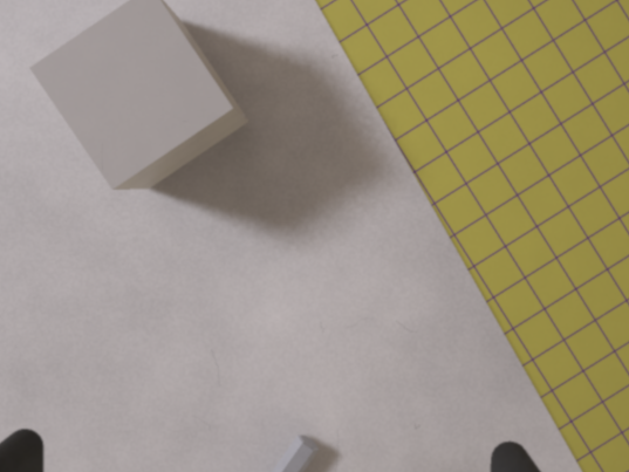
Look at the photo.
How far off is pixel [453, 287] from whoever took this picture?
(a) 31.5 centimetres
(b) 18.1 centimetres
(b) 18.1 centimetres
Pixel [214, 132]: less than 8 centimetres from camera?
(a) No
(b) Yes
(a) No
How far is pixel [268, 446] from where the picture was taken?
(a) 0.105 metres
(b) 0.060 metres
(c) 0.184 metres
(c) 0.184 metres
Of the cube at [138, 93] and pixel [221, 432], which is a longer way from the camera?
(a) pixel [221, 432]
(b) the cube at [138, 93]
(a) pixel [221, 432]
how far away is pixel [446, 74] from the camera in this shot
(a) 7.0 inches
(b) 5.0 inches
(a) 7.0 inches
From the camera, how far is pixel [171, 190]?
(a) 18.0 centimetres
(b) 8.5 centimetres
(a) 18.0 centimetres
